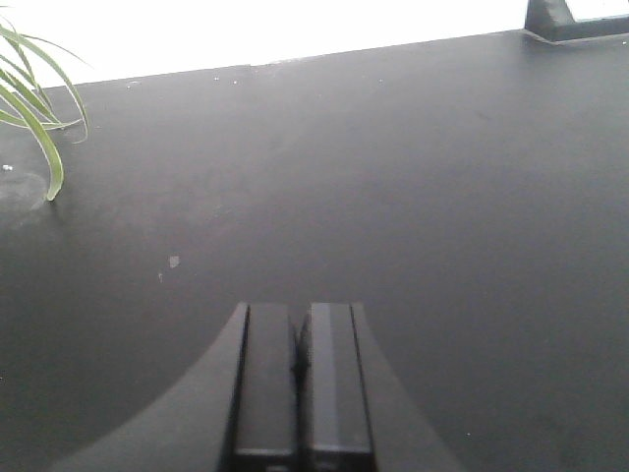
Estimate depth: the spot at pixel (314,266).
34.6 centimeters.
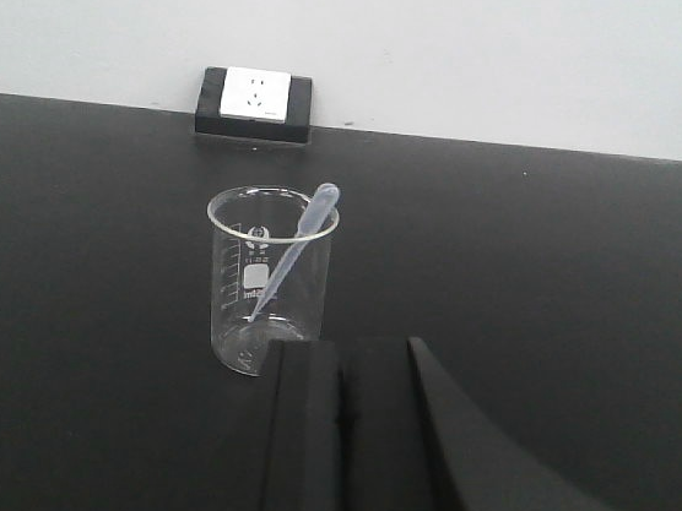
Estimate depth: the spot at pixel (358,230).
57.2 centimeters.
